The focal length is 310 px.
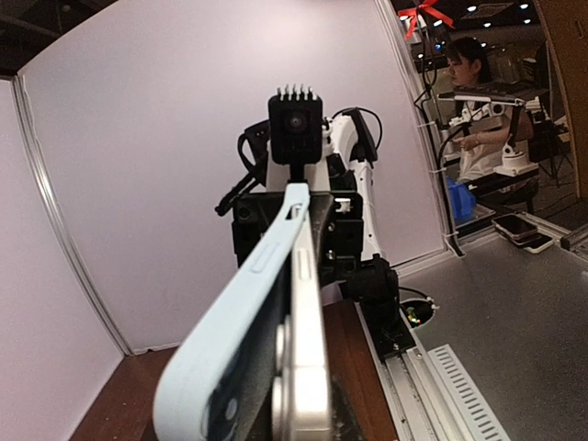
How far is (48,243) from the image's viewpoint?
2.214 feet

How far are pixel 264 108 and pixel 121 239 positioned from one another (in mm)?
514

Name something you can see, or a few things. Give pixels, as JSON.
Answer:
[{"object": "person", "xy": [469, 69]}]

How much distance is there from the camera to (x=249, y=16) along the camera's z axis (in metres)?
0.603

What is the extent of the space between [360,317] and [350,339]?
7.0 cm

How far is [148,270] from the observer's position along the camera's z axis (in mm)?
775

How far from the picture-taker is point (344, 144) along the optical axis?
459mm

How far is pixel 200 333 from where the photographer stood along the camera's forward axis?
6.2 centimetres

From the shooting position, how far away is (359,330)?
0.594 meters

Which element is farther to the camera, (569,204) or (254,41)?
(569,204)

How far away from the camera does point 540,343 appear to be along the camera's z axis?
36.1cm

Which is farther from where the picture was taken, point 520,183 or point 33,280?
point 520,183

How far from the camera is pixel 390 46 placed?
627mm

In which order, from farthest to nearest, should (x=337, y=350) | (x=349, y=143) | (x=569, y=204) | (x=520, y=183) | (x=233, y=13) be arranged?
1. (x=569, y=204)
2. (x=520, y=183)
3. (x=233, y=13)
4. (x=337, y=350)
5. (x=349, y=143)

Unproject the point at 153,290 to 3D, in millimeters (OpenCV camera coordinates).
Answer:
(-418, 172, 791)

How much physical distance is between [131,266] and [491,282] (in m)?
0.897

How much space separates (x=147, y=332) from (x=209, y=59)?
784 mm

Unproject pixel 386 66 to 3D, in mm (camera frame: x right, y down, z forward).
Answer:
(197, -383, 642)
